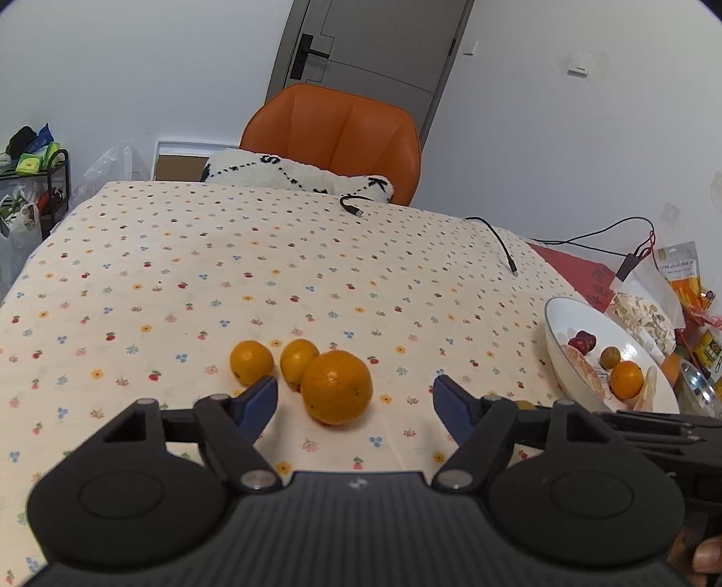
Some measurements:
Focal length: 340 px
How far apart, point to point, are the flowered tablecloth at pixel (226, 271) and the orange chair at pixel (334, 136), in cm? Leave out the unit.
72.3
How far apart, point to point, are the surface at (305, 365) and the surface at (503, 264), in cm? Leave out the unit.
38.1
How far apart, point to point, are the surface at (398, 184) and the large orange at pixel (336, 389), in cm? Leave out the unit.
74.3
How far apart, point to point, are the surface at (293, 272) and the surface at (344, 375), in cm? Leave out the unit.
14.8
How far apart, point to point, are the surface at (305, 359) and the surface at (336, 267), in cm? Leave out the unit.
14.9
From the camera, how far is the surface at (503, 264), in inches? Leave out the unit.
18.2
